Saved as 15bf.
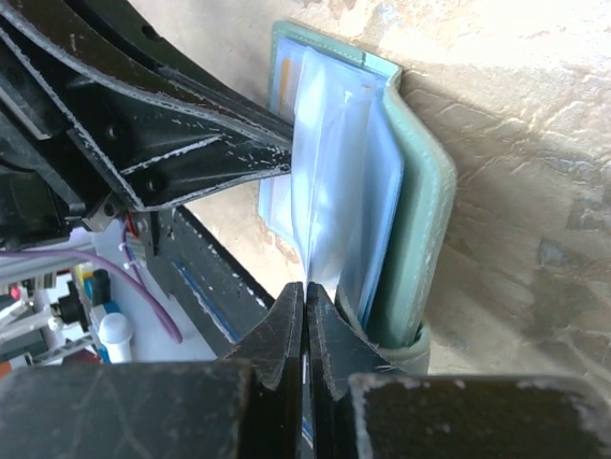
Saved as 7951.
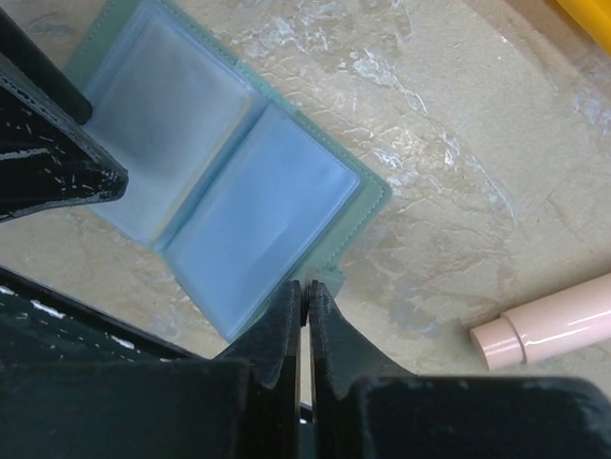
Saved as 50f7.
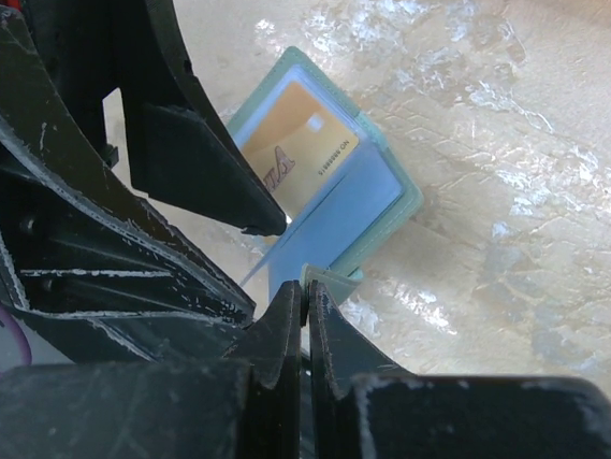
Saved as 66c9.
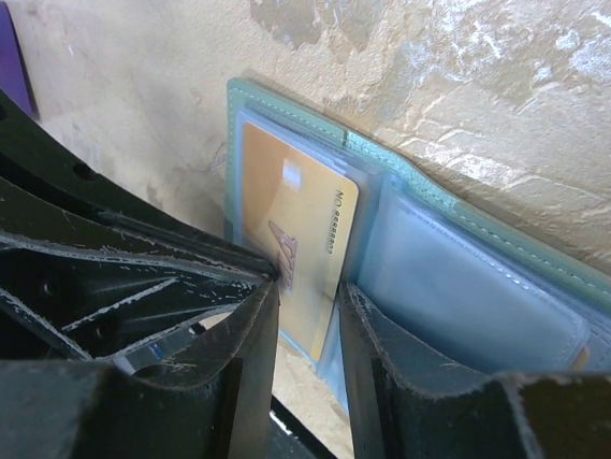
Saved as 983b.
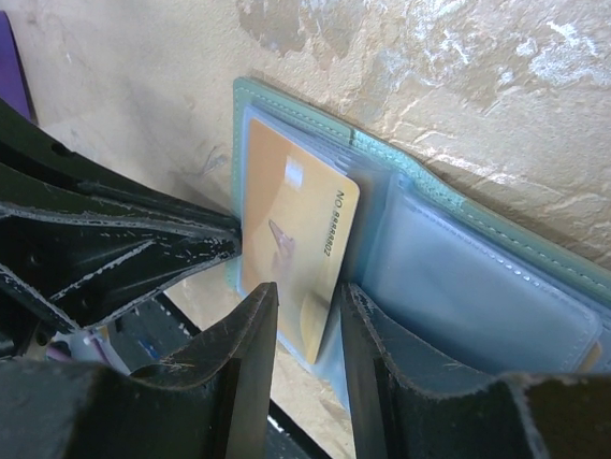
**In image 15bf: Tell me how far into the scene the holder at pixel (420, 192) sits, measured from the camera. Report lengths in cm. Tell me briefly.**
It's roughly 11.6 centimeters from the lens.

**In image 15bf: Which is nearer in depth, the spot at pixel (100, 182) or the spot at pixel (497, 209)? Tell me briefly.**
Looks like the spot at pixel (497, 209).

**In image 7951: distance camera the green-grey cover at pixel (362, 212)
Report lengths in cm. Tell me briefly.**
Approximately 17.0 centimeters.

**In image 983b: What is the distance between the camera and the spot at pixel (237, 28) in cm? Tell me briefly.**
Estimated at 16.1 centimeters.

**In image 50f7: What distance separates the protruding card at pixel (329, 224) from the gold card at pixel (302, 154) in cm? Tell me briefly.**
Looks like 5.1 centimeters.

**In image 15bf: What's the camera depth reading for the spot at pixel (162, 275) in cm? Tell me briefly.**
The camera is 45.3 centimeters from the spot at pixel (162, 275).

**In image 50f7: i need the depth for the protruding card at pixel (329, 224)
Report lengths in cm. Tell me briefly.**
I'd say 21.5 centimeters.

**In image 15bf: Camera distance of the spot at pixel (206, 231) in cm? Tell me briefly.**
34.4 centimeters from the camera.

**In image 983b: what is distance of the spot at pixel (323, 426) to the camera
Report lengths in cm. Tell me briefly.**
19.4 centimeters from the camera.

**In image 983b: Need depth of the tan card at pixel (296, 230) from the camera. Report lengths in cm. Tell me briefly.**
Close to 15.3 centimeters.

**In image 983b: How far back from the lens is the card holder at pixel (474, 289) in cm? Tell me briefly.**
About 11.1 centimeters from the camera.

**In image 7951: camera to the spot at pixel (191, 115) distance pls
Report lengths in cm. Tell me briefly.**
I'd say 18.9 centimeters.

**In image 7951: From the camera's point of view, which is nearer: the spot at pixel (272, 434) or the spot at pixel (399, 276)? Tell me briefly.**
The spot at pixel (272, 434) is closer to the camera.

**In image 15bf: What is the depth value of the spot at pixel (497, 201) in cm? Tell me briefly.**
About 13.4 centimeters.

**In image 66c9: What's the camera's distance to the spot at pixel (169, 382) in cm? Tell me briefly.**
6.5 centimeters from the camera.

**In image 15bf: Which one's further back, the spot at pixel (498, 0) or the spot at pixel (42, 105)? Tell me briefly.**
It's the spot at pixel (42, 105).

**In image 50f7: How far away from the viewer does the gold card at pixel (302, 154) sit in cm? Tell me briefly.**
The gold card at pixel (302, 154) sits about 24.3 centimeters away.

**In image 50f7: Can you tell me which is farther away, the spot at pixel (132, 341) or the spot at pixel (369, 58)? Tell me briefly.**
Looks like the spot at pixel (132, 341).

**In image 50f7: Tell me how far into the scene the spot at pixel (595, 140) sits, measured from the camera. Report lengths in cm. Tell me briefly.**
It's roughly 20.4 centimeters from the lens.

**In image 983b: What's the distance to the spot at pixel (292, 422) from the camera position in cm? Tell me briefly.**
Maybe 21.6 centimeters.

